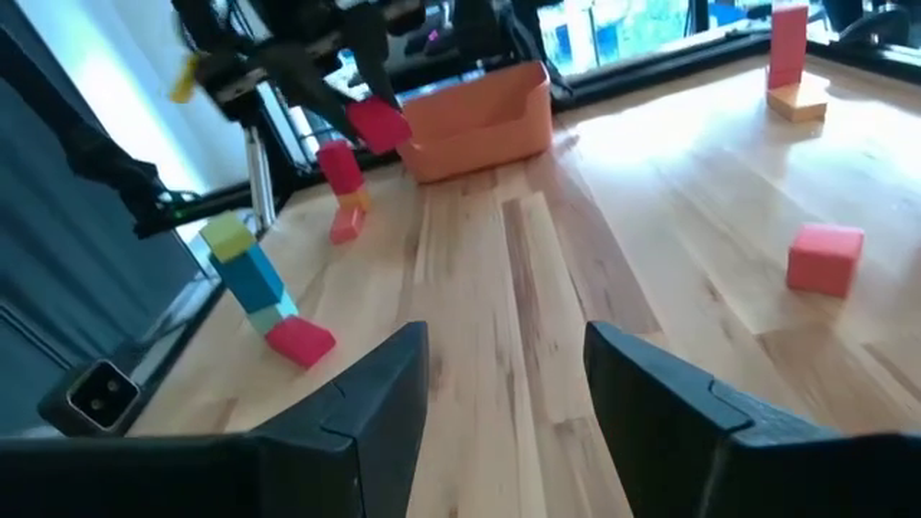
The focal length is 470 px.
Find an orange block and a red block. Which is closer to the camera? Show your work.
Orange block: pixel (350, 216), depth ~ 54.5 cm
Red block: pixel (826, 246), depth ~ 26.7 cm
Comparison: 26.7 < 54.5
Closer: red block
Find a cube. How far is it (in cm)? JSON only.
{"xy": [248, 272], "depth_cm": 37.4}
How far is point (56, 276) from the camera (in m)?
1.889
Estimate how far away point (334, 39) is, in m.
0.349
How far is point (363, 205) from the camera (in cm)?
57.6
